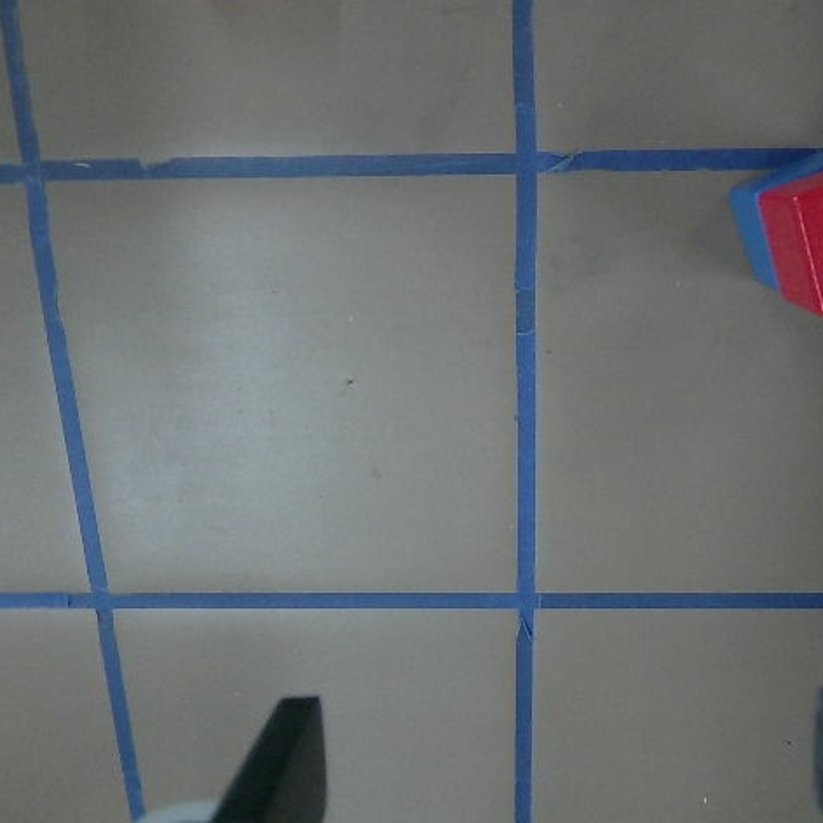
[request] How far must the end effector travel sideways and vertically to aim directly at the blue block at (747, 196)? (Unit: metres)
[reply] 0.10 metres to the right, then 0.13 metres up
[request] Report the distance the blue block at (747, 196) lies ahead of the fingertips along the gripper's heading. (Unit: metres)
[reply] 0.22 metres
